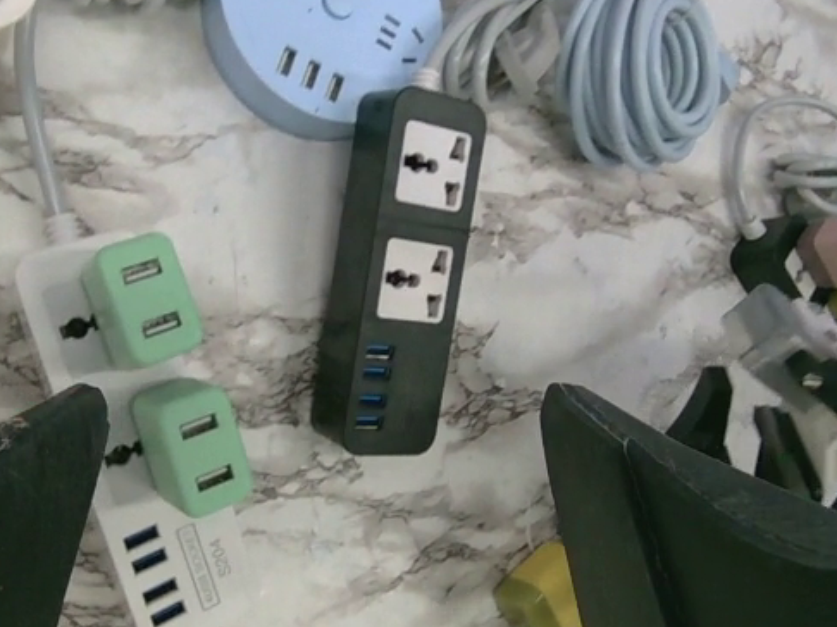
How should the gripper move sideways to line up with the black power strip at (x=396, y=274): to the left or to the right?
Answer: right
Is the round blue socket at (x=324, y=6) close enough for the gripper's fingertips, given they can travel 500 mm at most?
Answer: yes
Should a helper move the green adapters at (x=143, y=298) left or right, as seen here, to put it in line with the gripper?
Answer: right
